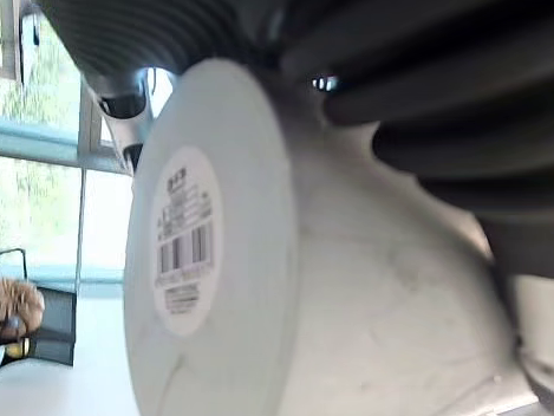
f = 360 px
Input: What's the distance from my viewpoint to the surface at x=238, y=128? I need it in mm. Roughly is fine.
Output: 68
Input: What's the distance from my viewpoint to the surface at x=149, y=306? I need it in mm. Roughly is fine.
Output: 90
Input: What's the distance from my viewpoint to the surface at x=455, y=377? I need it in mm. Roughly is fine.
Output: 68
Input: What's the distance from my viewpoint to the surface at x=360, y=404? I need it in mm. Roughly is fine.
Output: 60
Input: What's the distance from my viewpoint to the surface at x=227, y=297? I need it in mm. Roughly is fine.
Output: 68
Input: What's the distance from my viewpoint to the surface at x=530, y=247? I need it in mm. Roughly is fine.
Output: 63
